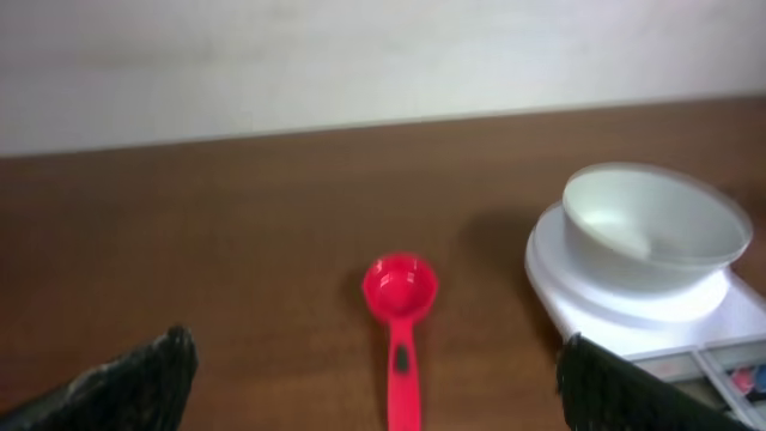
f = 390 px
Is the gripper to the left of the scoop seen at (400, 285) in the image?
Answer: yep
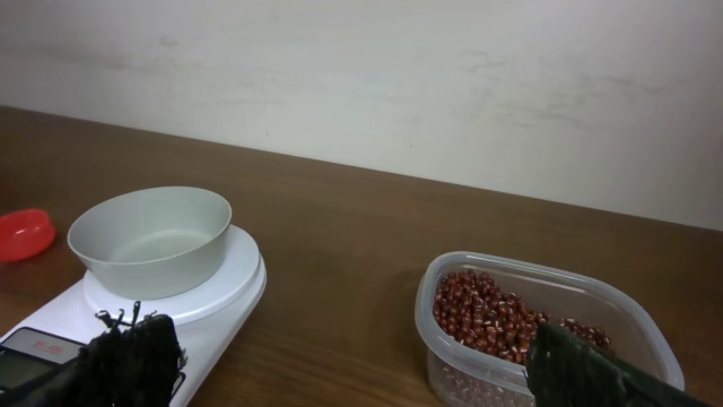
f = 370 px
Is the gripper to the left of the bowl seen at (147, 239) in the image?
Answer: nope
